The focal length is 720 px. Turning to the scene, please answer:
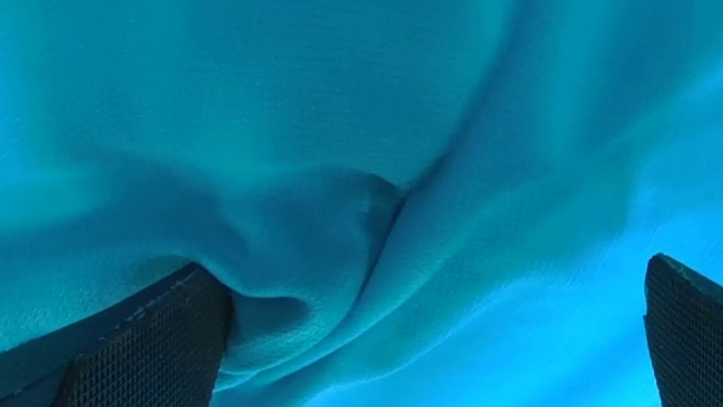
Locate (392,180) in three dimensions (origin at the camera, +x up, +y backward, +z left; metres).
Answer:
(0.004, -0.138, -0.006)

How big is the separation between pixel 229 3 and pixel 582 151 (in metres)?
0.068

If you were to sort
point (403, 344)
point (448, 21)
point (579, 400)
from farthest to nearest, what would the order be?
point (579, 400) > point (403, 344) > point (448, 21)

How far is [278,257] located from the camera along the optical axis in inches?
5.64

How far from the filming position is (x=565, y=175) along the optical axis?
135 mm

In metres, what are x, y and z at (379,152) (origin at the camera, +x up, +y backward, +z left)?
(0.009, -0.132, -0.004)

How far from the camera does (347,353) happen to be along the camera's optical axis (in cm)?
16.4

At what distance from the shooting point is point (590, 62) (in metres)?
0.122

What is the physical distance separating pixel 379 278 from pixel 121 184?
0.170 feet

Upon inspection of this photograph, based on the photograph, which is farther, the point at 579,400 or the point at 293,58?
the point at 579,400

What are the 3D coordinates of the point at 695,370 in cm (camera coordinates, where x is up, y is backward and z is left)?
(-2.7, -11.3, -5.5)

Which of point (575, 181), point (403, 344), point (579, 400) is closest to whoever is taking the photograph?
point (575, 181)

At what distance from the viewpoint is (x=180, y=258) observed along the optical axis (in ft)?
0.479

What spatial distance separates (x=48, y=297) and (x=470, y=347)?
0.089 m

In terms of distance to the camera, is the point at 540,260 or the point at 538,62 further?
the point at 540,260

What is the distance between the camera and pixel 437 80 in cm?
12.3

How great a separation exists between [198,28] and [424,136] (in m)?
0.043

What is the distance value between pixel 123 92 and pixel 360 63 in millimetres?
40

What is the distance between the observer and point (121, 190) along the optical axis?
137 mm

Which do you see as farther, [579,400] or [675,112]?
[579,400]

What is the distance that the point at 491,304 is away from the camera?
0.498 ft

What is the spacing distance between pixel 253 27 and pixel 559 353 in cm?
10.2

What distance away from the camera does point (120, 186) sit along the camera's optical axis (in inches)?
5.37
